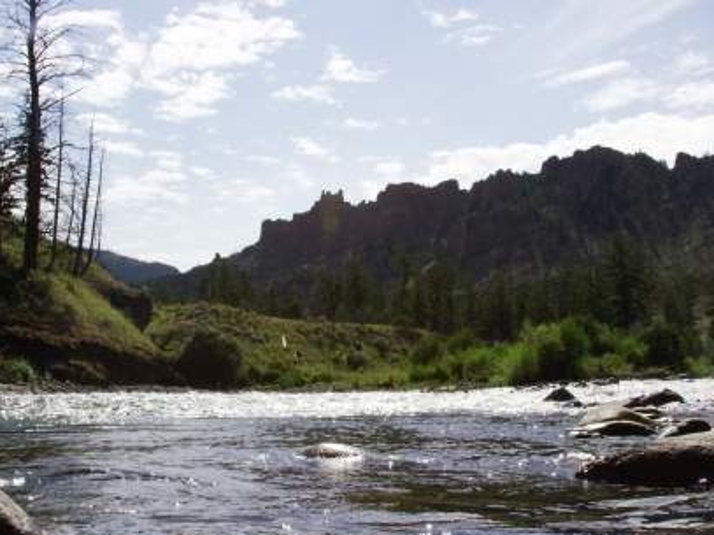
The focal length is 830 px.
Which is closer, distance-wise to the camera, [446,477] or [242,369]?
[446,477]

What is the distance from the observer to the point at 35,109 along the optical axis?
34.6 meters

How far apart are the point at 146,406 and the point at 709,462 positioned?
1796 cm

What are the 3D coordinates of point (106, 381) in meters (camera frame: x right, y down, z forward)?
(-10.55, 4.80, 34.34)

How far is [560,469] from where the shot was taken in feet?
36.1

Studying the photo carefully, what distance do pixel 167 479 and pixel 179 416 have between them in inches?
453

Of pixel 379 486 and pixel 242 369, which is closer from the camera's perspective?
pixel 379 486

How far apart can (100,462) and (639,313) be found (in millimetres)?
73420

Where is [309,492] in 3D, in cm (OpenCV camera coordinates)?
(-52, 246, 903)

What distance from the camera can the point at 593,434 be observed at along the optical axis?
15.8 meters

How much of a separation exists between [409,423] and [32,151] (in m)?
23.7

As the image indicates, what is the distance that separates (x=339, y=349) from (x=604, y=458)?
205ft

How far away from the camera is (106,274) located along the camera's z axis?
57469 millimetres

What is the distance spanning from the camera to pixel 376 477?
10.3 meters

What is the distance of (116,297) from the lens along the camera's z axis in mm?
49030

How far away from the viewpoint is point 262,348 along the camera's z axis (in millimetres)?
59808

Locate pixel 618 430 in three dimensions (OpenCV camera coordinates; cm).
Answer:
(490, 307, 1579)

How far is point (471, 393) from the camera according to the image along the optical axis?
118ft

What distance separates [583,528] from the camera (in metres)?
7.10

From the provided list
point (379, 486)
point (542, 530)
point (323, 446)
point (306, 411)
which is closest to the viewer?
point (542, 530)

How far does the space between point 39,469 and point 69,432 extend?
5.37m

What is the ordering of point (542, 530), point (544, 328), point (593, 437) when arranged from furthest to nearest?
point (544, 328)
point (593, 437)
point (542, 530)

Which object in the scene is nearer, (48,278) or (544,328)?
(48,278)
